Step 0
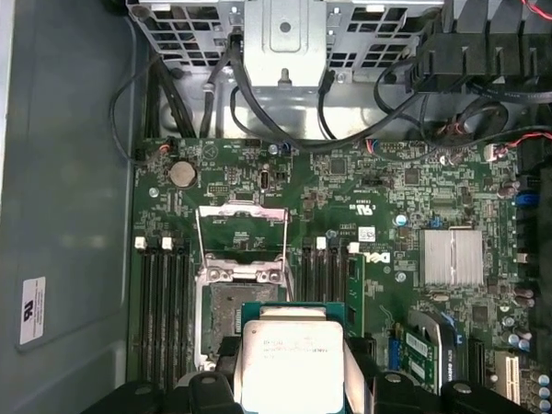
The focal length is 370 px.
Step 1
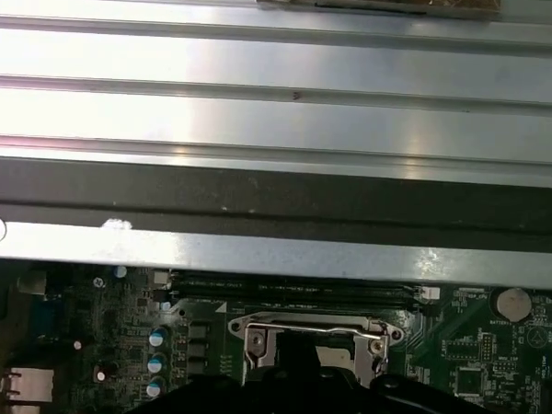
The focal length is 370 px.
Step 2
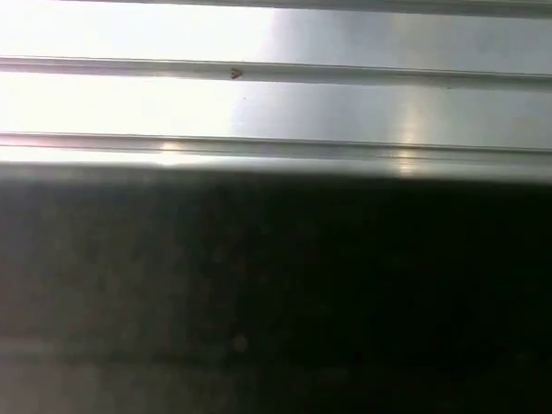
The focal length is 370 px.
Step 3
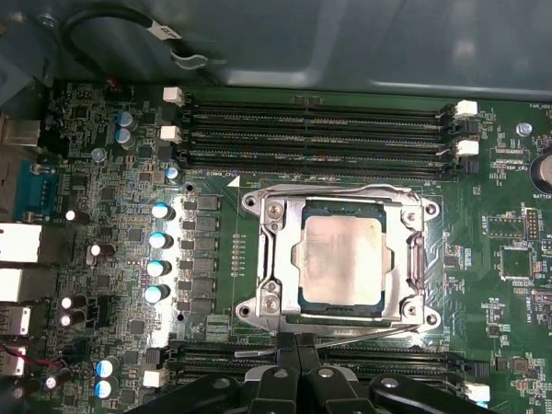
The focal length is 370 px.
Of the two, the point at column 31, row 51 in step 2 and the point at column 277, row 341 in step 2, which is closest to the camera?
The point at column 277, row 341 in step 2 is closest.
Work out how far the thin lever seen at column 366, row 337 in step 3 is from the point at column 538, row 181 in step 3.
Best guess: 12.2 cm.
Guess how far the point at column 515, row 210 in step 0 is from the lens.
28.6 cm, roughly.
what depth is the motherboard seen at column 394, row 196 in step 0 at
Maybe 28.8 cm.
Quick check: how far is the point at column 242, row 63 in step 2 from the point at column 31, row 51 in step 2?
My estimate is 10.9 cm.
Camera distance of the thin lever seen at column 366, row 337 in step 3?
I'd say 18.0 cm.
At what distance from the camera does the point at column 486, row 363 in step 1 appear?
Looks like 21.5 cm.
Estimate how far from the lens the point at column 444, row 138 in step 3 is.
Depth: 18.9 cm.
